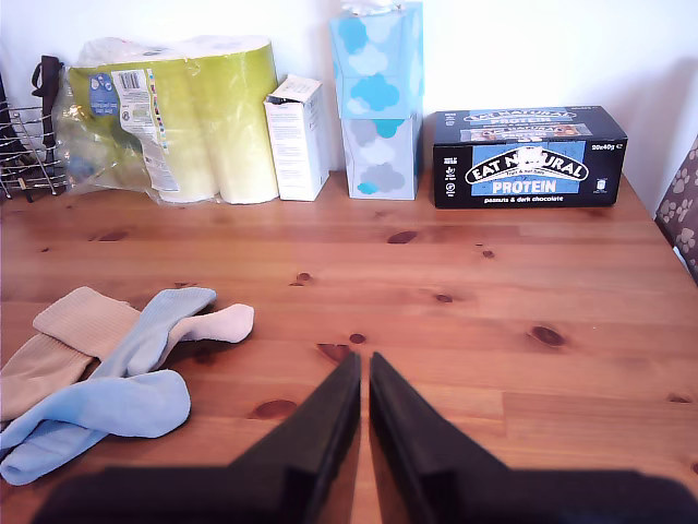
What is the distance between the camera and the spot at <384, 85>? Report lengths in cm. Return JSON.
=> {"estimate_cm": 62.2}
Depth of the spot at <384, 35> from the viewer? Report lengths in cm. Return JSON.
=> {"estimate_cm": 58.7}
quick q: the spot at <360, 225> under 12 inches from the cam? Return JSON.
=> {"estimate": false}
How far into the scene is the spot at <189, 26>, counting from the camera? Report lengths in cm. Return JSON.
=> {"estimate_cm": 73.9}
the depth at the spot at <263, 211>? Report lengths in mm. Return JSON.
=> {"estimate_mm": 729}
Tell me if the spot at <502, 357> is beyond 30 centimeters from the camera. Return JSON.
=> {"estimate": true}
